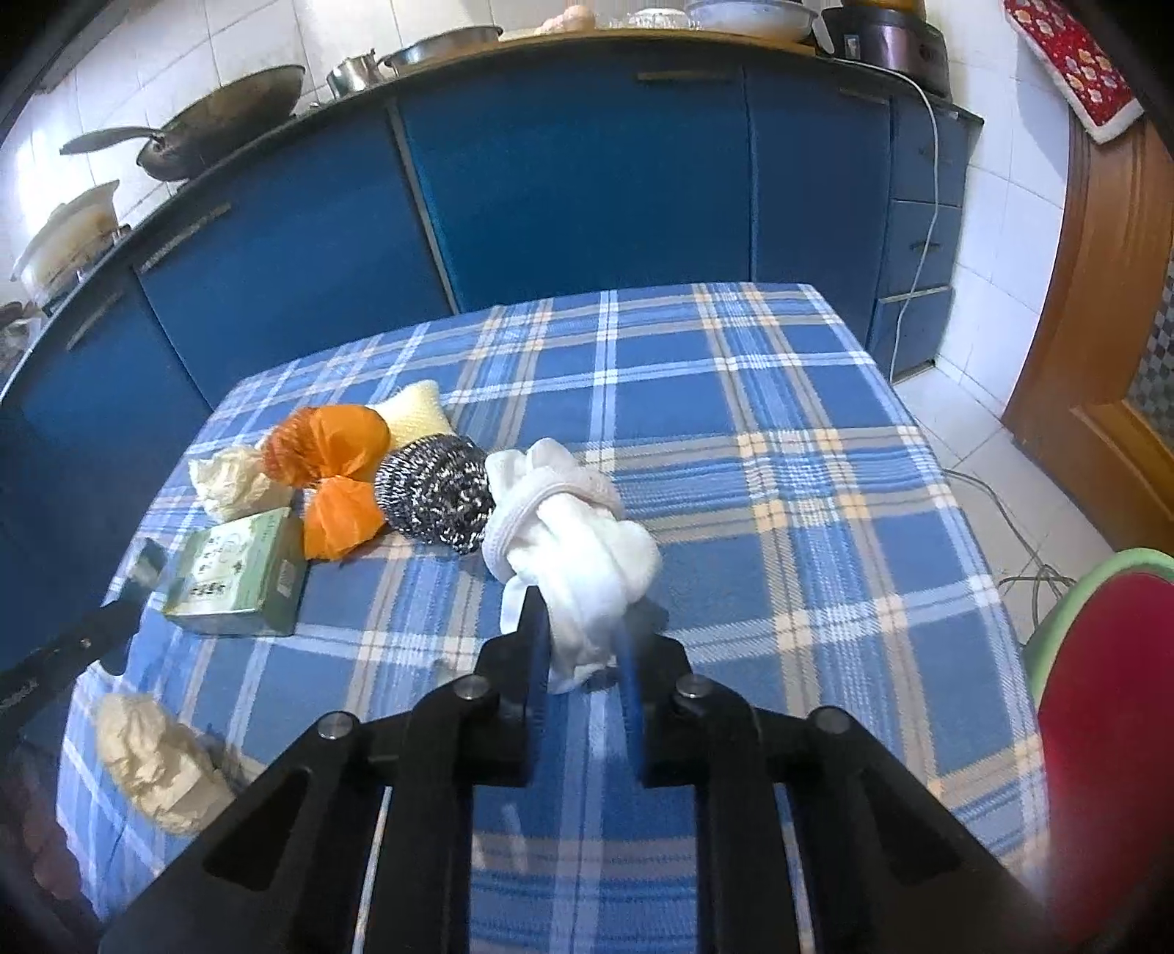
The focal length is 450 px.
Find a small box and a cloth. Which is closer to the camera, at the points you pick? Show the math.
Small box: at (238, 581), depth ≈ 15.5 cm
Cloth: at (556, 534), depth ≈ 12.5 cm
Compare the depths: 12.5 < 15.5
Closer to the camera: cloth
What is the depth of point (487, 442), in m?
0.223
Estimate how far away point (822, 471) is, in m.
0.173
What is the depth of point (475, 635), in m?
0.153
